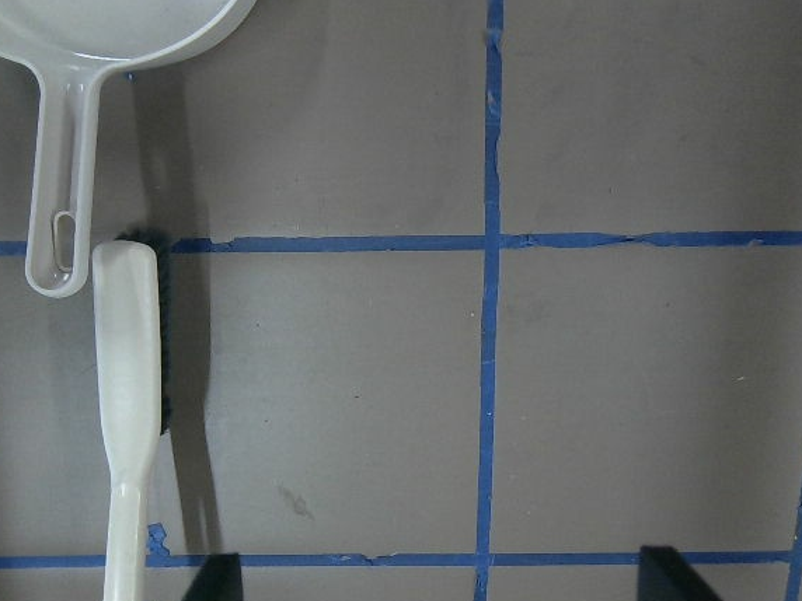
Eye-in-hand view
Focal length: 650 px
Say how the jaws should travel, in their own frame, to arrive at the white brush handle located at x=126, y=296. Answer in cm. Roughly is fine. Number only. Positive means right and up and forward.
(-17, 5, 24)

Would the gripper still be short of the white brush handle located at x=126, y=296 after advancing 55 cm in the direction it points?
no

